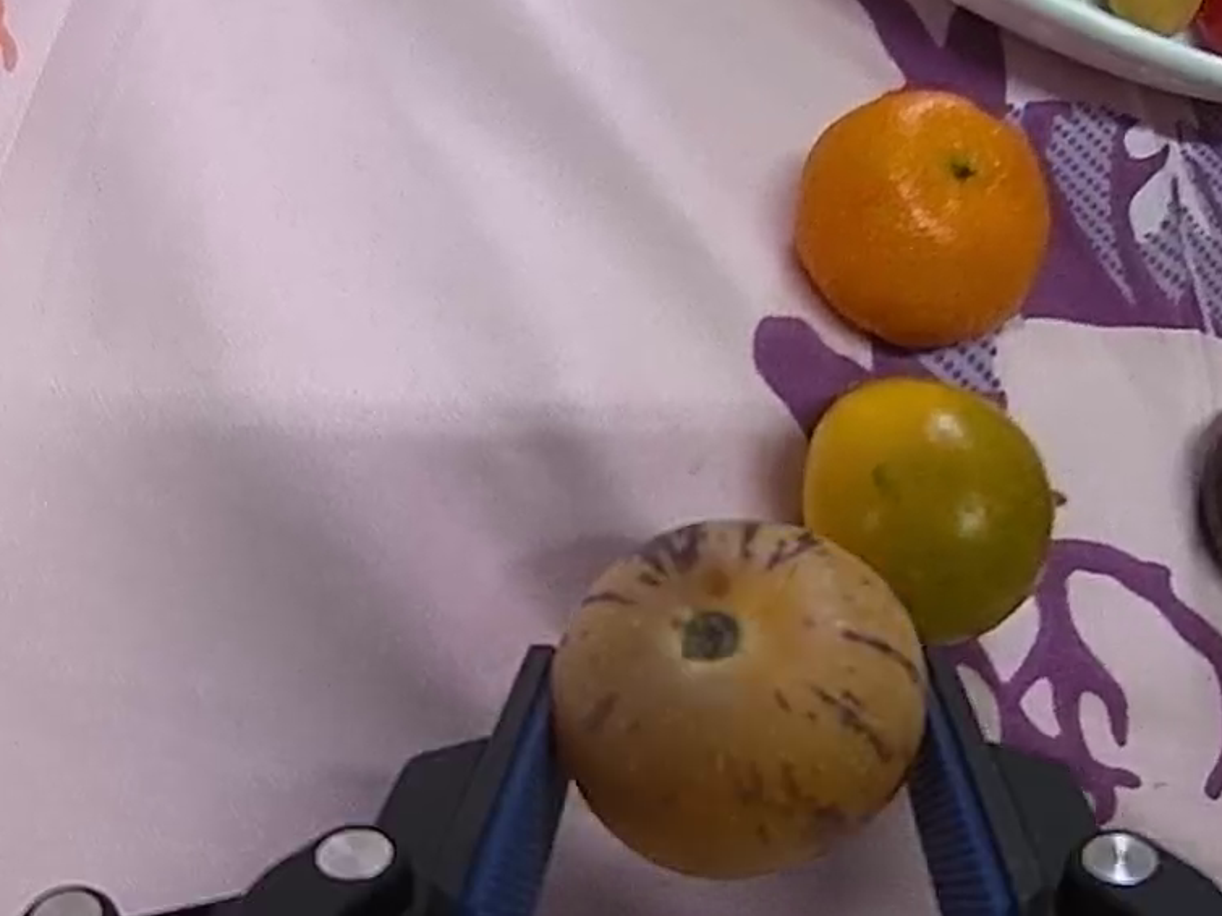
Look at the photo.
1. Could you tell me whether the large orange at pixel column 926, row 195 would fit into a gap 110 mm wide? Yes or no?
Yes
